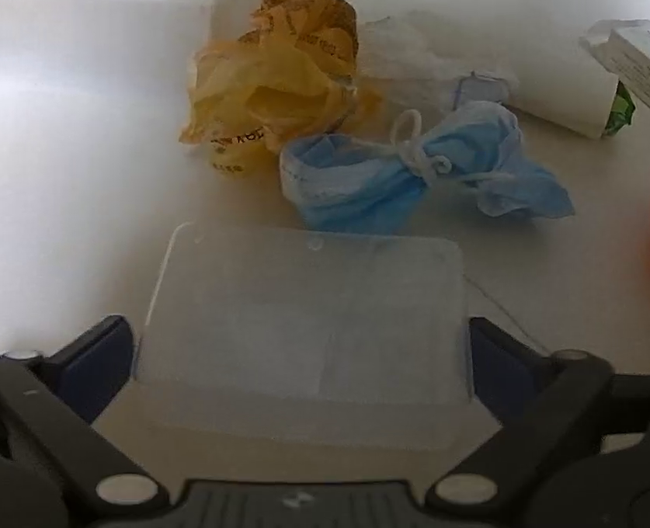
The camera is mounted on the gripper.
Input: The crumpled yellow wrapper or pixel column 452, row 31, farther from camera?
Output: pixel column 452, row 31
Input: Quick one: depth of the blue face mask located at column 414, row 176? Answer in centimetres. Number only.
Output: 19.3
